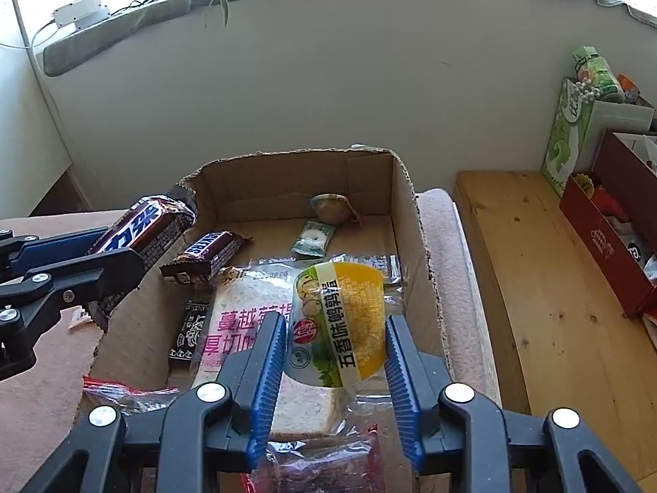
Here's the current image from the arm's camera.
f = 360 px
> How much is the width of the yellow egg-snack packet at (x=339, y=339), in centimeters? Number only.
3.0
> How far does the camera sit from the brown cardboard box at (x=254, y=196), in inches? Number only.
12.0
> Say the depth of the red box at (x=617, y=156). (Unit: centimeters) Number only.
50.6
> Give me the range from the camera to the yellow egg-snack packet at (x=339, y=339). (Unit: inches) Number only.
4.3
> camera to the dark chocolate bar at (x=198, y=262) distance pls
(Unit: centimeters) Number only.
22.4
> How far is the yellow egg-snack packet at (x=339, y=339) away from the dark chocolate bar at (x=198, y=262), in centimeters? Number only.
14.6
